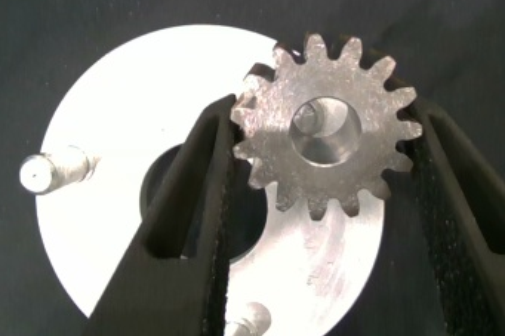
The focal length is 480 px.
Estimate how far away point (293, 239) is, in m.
0.179
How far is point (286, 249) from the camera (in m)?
0.180
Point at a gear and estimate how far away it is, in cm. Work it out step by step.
Location: (316, 148)
Edges: (315, 34), (335, 198)
Size in the image = sqrt((335 - 315)**2 + (198 - 34)**2) = 165 px
True size ~ 3.6 cm
Distance from the camera = focal length * true size / size in the image = 480 * 3.6 / 165 = 10.5 cm
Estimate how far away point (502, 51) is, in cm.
17.4
